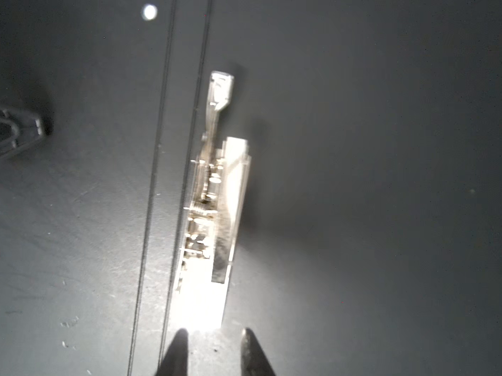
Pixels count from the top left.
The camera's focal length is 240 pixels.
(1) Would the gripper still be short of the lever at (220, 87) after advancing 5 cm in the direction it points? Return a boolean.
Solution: True
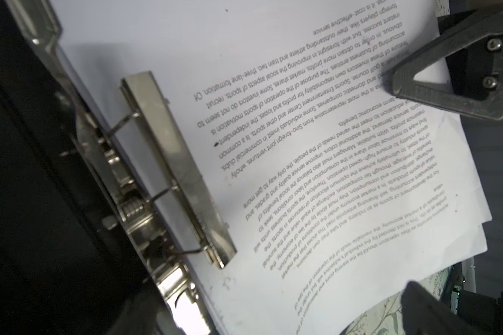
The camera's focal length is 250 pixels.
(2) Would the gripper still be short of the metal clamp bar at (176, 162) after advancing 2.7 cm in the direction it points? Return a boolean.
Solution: False
